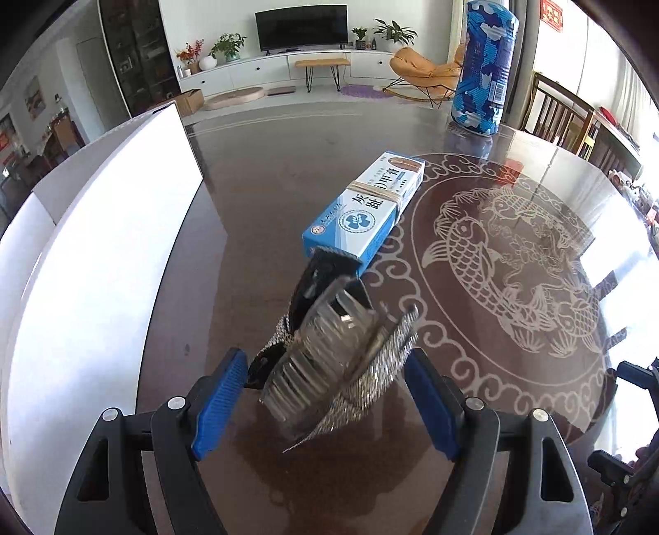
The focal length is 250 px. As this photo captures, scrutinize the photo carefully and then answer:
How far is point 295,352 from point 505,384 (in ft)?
0.43

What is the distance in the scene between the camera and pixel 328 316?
9.3 centimetres

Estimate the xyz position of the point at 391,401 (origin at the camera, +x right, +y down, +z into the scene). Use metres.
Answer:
(0.037, 0.062, 0.123)

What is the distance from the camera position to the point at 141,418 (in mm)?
64

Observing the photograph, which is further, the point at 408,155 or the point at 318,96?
the point at 318,96

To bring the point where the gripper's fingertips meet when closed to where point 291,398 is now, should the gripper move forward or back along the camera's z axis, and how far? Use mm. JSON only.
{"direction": "back", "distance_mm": 38}

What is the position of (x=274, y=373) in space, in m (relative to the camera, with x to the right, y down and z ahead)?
(-0.020, 0.036, 0.099)

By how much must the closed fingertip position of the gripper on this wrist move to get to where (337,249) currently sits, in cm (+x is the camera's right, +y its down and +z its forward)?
(0.8, -5.5, 1.1)

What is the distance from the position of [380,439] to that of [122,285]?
18.5 centimetres

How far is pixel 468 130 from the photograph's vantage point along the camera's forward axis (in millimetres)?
297

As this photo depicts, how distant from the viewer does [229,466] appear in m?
0.11

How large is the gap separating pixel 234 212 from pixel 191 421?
18.0cm

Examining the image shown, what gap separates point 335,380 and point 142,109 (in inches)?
138.18

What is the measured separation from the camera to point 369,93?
1.73 m

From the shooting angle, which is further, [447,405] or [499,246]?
[499,246]

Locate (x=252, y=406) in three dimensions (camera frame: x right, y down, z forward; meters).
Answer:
(-0.038, 0.066, 0.125)

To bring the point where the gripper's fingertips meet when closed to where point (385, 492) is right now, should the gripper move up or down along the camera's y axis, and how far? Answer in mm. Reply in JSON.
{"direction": "down", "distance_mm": 72}

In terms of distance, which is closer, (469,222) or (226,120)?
(469,222)

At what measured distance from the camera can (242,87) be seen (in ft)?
6.22

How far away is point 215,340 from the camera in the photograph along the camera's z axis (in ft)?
0.48

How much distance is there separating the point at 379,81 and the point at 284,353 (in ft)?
9.11

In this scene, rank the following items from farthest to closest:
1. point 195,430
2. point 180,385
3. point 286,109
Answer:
point 286,109
point 180,385
point 195,430

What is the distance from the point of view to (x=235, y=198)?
0.22 meters

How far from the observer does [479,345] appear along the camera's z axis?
135 mm

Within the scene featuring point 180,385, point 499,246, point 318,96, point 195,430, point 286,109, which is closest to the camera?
point 195,430

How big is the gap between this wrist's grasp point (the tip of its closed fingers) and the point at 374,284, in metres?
0.06

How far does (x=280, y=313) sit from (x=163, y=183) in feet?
0.52
